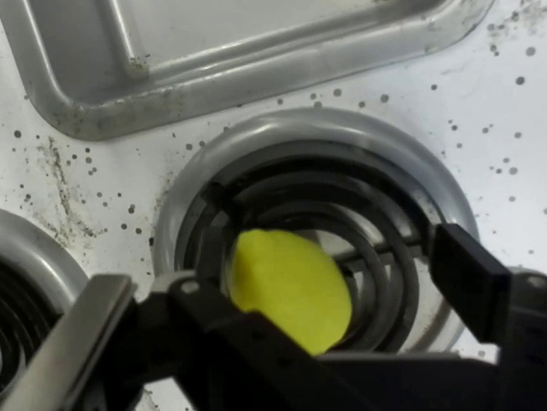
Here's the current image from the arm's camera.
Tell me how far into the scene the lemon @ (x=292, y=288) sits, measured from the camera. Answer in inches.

6.8 inches

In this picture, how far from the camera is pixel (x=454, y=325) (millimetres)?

197 millimetres

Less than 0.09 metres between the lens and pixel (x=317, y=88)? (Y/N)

N

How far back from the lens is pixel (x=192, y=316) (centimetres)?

10.3 centimetres

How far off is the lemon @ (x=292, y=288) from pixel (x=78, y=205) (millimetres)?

109 millimetres

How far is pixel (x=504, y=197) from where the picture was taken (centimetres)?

19.8 centimetres

